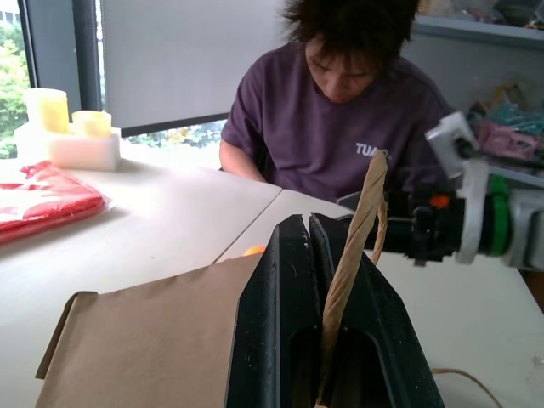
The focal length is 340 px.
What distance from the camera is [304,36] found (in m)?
0.59

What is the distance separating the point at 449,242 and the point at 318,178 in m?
0.61

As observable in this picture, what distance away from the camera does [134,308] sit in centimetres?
20.5

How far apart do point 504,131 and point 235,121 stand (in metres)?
1.05

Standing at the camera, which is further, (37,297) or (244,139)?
(244,139)

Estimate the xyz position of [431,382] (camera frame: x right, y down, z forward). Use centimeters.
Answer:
(2.5, 2.8, 5.3)

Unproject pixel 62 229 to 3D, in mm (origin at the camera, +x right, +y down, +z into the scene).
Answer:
(-254, 30, 406)

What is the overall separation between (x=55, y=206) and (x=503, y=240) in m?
0.47

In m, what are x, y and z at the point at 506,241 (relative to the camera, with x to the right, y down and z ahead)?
(0.174, 0.027, 0.246)

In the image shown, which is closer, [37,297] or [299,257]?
[299,257]

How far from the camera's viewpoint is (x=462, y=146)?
0.888 feet

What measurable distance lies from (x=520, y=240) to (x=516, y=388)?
0.16 m

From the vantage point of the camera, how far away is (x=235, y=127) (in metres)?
0.92

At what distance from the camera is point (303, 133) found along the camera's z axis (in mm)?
830

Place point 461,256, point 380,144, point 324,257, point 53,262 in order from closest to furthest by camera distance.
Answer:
point 324,257 < point 461,256 < point 53,262 < point 380,144

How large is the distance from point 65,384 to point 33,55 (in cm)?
99.7

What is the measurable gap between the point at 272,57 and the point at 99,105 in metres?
0.48

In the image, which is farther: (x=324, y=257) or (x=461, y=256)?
(x=461, y=256)

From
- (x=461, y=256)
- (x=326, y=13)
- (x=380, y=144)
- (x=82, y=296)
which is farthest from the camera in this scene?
(x=380, y=144)

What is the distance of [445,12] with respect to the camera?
1244 mm

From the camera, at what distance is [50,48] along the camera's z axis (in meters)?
0.86

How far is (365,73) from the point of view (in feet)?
1.96

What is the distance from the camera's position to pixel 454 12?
1.24m
